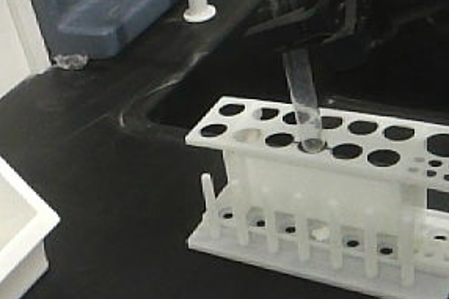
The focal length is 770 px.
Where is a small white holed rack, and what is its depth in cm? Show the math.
Pixel: (339, 217)
Opposite edges: (315, 281), (343, 112)
Apparent size = sqrt((343 - 315)^2 + (281 - 112)^2) = 171 px
Real size ≈ 13.7 cm
Distance = focal length * real size / apparent size = 770 * 13.7 / 171 = 61.7 cm
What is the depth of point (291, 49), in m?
0.510
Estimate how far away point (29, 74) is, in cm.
99.2
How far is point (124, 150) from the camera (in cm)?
81.5
